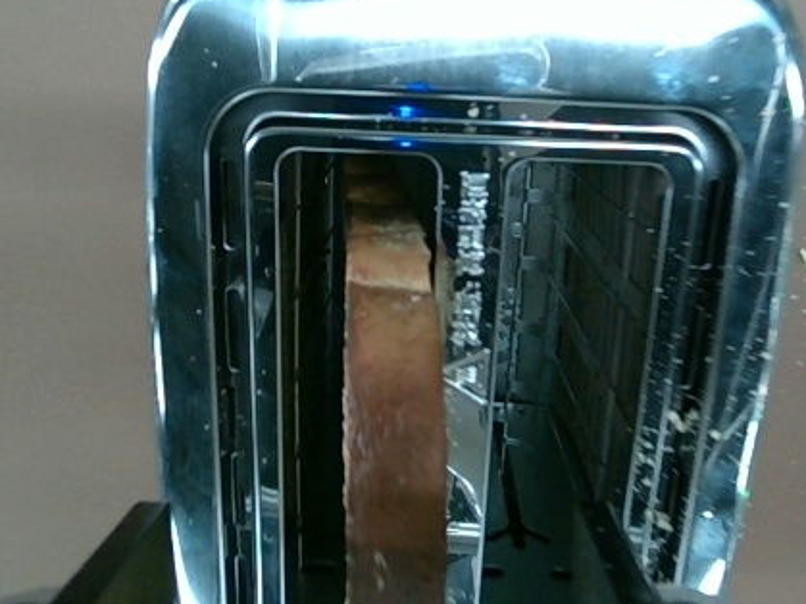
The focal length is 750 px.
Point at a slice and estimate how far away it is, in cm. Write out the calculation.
Pixel: (395, 406)
Edge pixels: (343, 427), (447, 427)
Span in the image = 447 − 343 = 104 px
Real span ≈ 1.9 cm
Depth = focal length × real span / span in the image = 750 × 1.9 / 104 = 13.7 cm
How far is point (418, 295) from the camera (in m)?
0.15
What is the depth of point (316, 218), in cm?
18.1
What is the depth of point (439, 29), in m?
0.15
